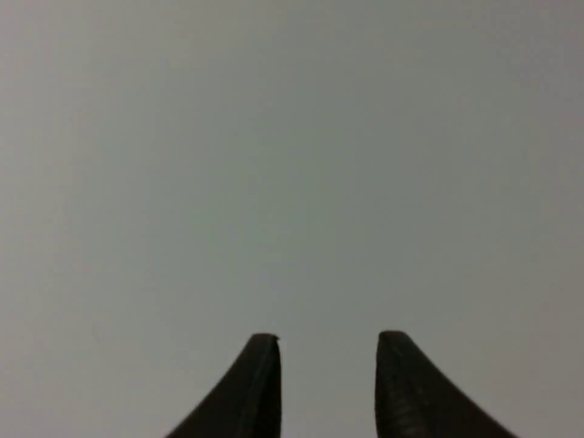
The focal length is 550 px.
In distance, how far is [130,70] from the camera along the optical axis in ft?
1.27

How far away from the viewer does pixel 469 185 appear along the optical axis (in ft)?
1.27

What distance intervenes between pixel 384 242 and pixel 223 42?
17.8 cm

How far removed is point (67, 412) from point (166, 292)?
11.9 centimetres

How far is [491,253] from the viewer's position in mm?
392

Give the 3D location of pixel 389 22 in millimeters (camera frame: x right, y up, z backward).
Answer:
(66, 133, -377)

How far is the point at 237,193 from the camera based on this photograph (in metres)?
0.39

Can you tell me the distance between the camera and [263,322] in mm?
400

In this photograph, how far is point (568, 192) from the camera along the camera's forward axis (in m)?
0.39

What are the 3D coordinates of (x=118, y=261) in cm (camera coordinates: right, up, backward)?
(-12.4, -3.1, -40.1)

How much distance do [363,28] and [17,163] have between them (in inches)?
10.21

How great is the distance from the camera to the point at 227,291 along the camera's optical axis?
0.40 meters

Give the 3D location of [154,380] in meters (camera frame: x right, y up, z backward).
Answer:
(-0.101, -0.119, -0.409)

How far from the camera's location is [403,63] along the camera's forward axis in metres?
0.38

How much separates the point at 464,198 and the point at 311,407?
0.617ft

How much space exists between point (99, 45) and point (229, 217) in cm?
14.7

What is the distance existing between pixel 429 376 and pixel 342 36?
1.063 feet

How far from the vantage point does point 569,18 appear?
37.2 centimetres
